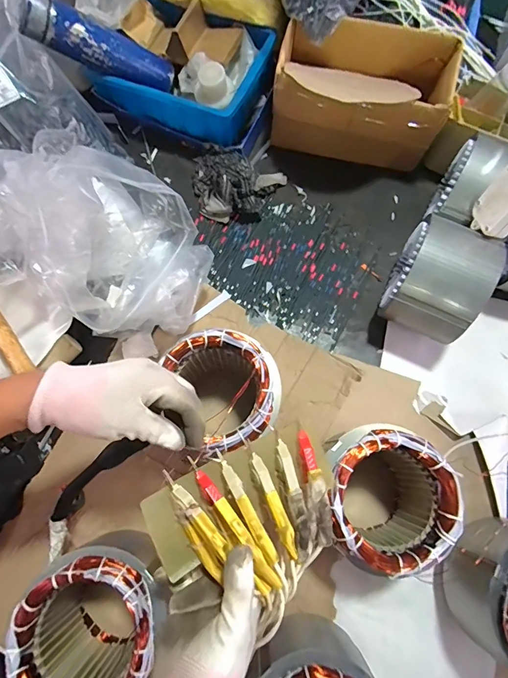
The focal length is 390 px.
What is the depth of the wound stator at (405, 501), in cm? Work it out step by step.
Edges: (390, 424), (391, 578)
True span ≈ 18.4 cm
Span in pixels = √((391 − 390)² + (578 − 424)²) = 154 px
Depth = focal length × true span ÷ span in pixels = 390 × 18.4 ÷ 154 = 46.6 cm
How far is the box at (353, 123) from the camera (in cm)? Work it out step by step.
Edges: (274, 78), (451, 108)
True span ≈ 30.7 cm
Span in pixels = √((451 − 274)² + (108 − 78)²) = 180 px
Depth = focal length × true span ÷ span in pixels = 390 × 30.7 ÷ 180 = 66.5 cm
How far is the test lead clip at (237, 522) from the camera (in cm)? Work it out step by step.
Edges: (196, 469), (277, 589)
True span ≈ 12.5 cm
Span in pixels = √((277 − 196)² + (589 − 469)²) = 145 px
Depth = focal length × true span ÷ span in pixels = 390 × 12.5 ÷ 145 = 33.6 cm
